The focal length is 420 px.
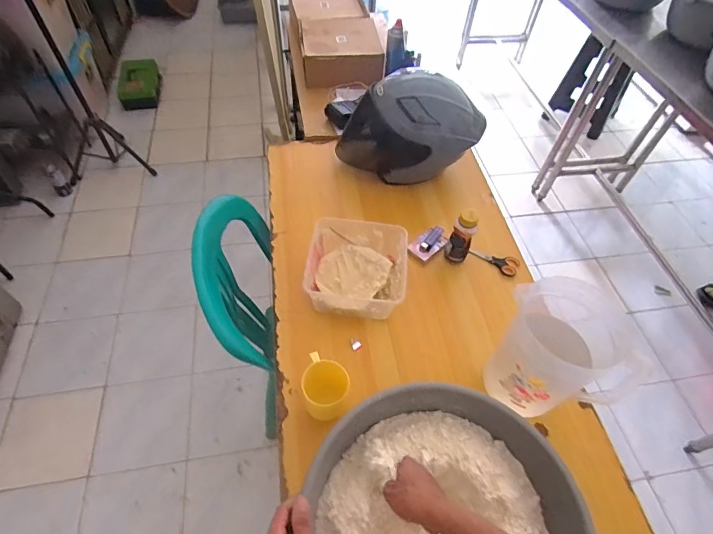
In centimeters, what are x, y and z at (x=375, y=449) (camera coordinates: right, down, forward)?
(2.7, 26.7, 61.5)

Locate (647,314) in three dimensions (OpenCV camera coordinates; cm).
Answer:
(131.1, 21.5, 189.9)

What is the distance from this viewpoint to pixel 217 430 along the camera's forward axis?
1440mm

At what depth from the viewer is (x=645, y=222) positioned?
2.059 m

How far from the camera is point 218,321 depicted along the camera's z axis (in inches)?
31.17

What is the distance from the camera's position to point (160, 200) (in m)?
2.131

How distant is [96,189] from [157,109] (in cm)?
68.8

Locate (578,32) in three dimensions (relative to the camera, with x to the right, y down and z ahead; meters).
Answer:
(1.213, -1.282, 2.305)

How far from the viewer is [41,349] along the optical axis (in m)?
1.599

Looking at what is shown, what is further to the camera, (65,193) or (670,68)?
(65,193)

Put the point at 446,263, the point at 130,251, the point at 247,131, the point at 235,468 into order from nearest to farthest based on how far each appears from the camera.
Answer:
the point at 446,263, the point at 235,468, the point at 130,251, the point at 247,131

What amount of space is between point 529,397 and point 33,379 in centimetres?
169.8

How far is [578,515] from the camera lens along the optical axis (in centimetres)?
56.6

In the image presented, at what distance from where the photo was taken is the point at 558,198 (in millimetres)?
2155

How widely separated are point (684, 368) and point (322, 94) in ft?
5.981

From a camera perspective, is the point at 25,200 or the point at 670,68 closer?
the point at 670,68

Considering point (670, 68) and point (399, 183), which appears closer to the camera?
point (399, 183)

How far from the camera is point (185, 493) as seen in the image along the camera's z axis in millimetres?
1322

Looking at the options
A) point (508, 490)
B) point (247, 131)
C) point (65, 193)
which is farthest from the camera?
point (247, 131)

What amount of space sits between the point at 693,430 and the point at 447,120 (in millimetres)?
1441

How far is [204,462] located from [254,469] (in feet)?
0.542

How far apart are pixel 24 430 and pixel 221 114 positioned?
1856 millimetres

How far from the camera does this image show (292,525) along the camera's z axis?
0.512m
